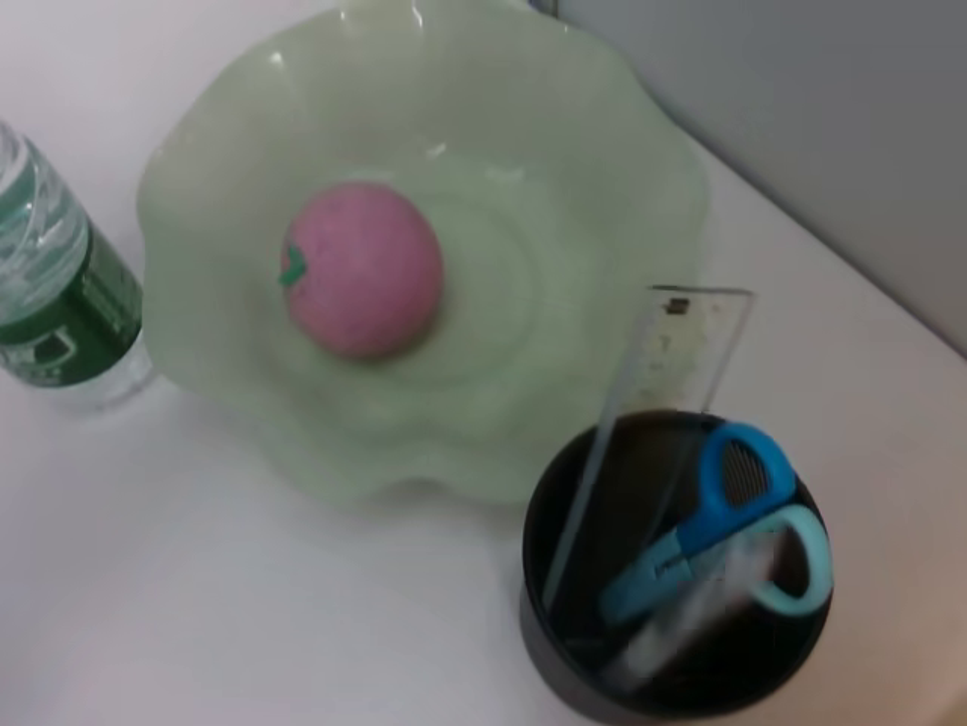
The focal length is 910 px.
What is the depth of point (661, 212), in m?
0.362
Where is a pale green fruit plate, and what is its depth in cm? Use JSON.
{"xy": [605, 168], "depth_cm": 38.2}
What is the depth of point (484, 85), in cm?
39.5
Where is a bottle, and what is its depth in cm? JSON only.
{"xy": [53, 289], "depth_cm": 30.1}
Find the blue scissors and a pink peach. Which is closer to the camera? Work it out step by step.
Blue scissors: at (726, 501), depth ≈ 26.3 cm
Pink peach: at (364, 271), depth ≈ 33.5 cm
Compare the depths: 26.3 < 33.5
Answer: blue scissors
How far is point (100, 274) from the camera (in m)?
0.321
